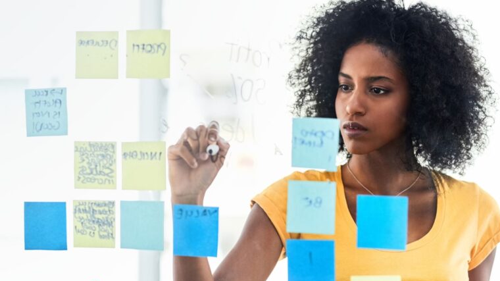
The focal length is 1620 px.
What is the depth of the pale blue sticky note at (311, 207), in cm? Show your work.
Edges: (311, 180), (311, 234)
Real size ≈ 7.7 cm
Size in the image = 234 − 180 = 54 px
Distance from the camera = focal length × real size / size in the image = 1620 × 7.7 / 54 = 231.0 cm
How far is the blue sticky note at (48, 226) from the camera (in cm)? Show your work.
Edges: (45, 201), (45, 250)
Real size ≈ 7.5 cm
Size in the image = 250 − 201 = 49 px
Distance from the camera = focal length × real size / size in the image = 1620 × 7.5 / 49 = 248.0 cm
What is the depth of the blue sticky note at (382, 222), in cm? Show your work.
Edges: (382, 195), (382, 250)
Real size ≈ 7.8 cm
Size in the image = 250 − 195 = 55 px
Distance from the camera = focal length × real size / size in the image = 1620 × 7.8 / 55 = 229.7 cm
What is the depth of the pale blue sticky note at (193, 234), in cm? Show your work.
Edges: (195, 205), (195, 257)
Real size ≈ 7.6 cm
Size in the image = 257 − 205 = 52 px
Distance from the camera = focal length × real size / size in the image = 1620 × 7.6 / 52 = 236.8 cm
